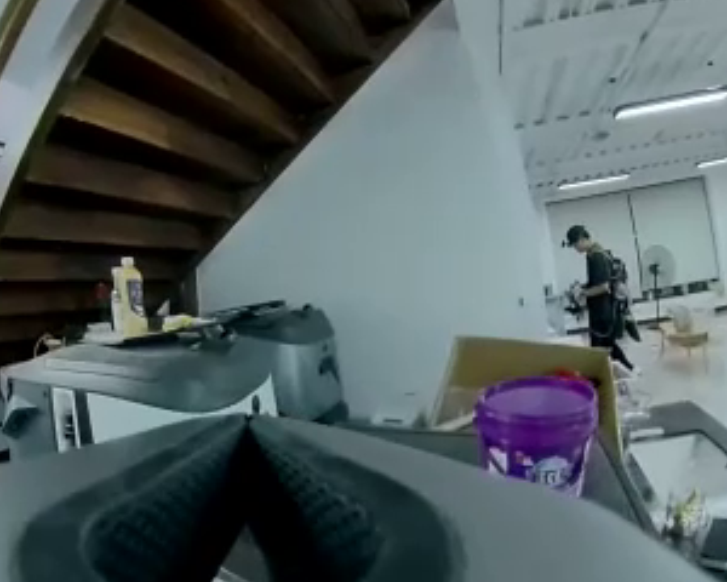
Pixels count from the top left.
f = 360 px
Of the pair point 415,275 and point 185,127, the one farther out is point 415,275.
The camera is separated from point 197,156 by 1.4 metres.
Point 585,158 and point 476,292 differ in depth, and the closer of them is point 476,292.
